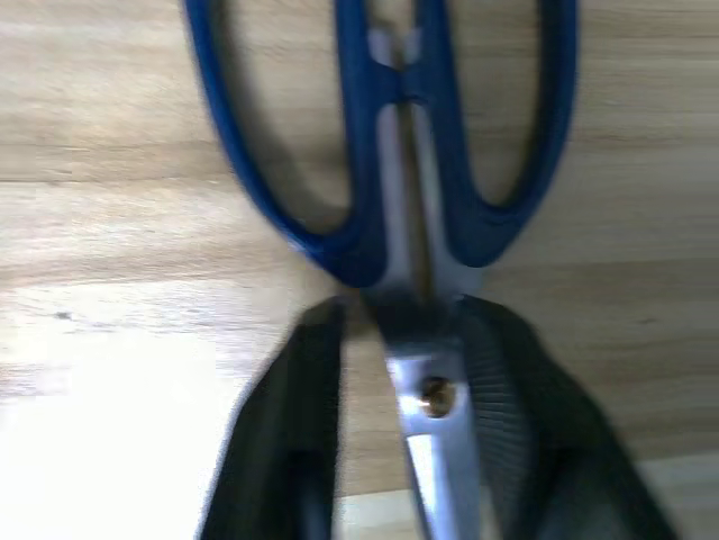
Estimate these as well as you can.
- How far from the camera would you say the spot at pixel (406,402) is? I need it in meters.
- roughly 0.106 meters
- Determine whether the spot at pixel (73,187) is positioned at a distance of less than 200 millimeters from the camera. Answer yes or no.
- yes
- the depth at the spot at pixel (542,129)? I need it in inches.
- roughly 4.3 inches
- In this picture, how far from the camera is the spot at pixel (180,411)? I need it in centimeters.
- roughly 11.2 centimeters
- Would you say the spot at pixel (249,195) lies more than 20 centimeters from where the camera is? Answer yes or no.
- no
